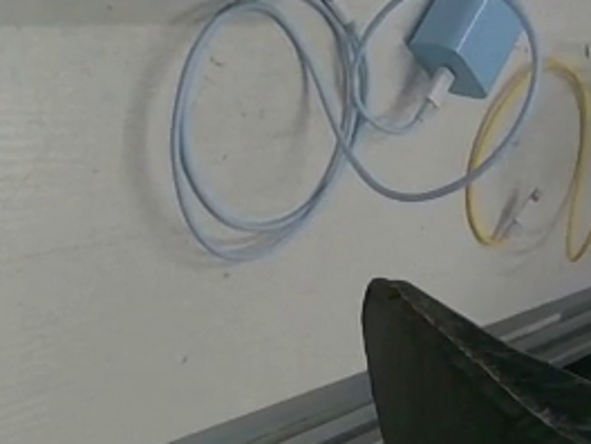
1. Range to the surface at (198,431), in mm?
It's about 371 mm away.
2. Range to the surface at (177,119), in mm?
The depth is 312 mm.
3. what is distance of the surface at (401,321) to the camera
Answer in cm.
I'd say 13.4 cm.
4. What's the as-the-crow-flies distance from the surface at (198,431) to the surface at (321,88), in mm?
~151 mm
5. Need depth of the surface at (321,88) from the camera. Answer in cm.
The camera is 35.9 cm from the surface at (321,88).
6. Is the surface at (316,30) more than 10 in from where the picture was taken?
yes
